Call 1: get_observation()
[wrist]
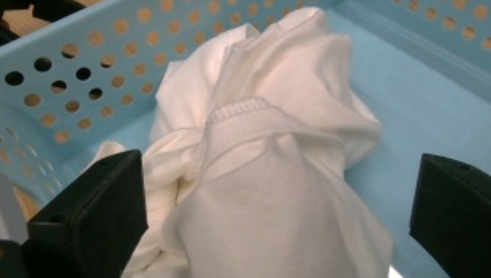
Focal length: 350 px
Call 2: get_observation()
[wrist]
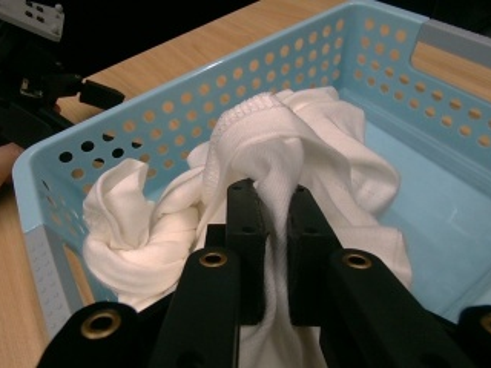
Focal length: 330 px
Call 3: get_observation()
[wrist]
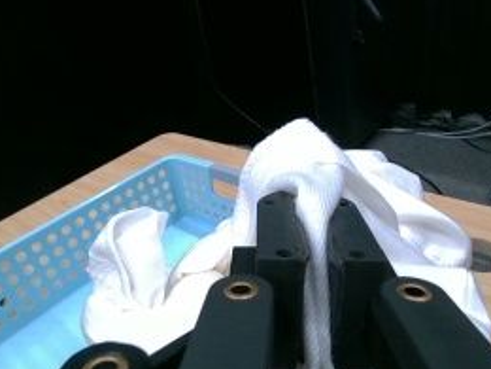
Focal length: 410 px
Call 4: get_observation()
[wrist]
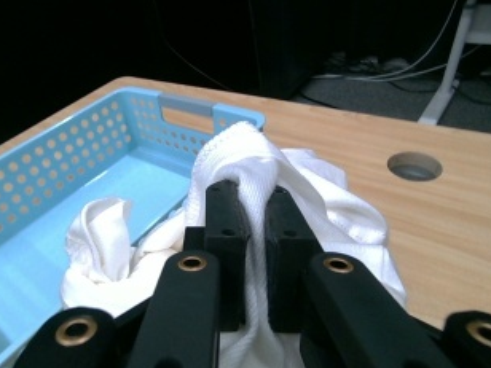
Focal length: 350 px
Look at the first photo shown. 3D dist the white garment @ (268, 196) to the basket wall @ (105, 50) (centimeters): 13.9
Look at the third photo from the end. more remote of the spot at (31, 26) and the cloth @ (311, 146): spot at (31, 26)
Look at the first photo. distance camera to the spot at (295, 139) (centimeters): 13.1
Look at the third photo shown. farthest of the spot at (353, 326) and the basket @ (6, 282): basket @ (6, 282)
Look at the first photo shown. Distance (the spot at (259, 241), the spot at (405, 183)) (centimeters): 13.0
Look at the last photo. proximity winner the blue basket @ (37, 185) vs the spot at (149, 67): blue basket @ (37, 185)
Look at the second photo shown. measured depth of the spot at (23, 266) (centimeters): 24.2
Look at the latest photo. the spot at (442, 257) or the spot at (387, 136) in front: spot at (442, 257)
